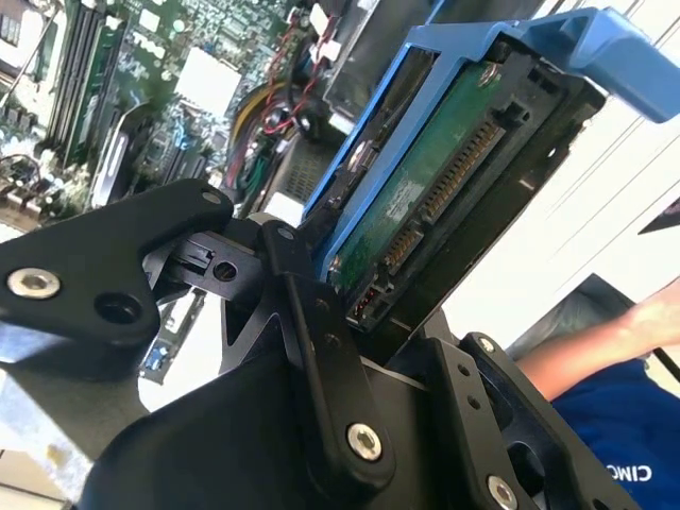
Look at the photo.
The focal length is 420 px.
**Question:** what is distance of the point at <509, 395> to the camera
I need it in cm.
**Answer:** Depth: 10.5 centimeters.

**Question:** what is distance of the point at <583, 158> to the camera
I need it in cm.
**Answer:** Depth: 40.8 centimeters.

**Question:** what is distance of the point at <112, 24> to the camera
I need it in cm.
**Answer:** Depth: 32.4 centimeters.

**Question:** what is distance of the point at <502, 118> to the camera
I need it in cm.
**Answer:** Depth: 8.7 centimeters.

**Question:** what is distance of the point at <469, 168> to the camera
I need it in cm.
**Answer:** Depth: 9.2 centimeters.

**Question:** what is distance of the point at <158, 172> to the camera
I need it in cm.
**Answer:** Depth: 40.6 centimeters.

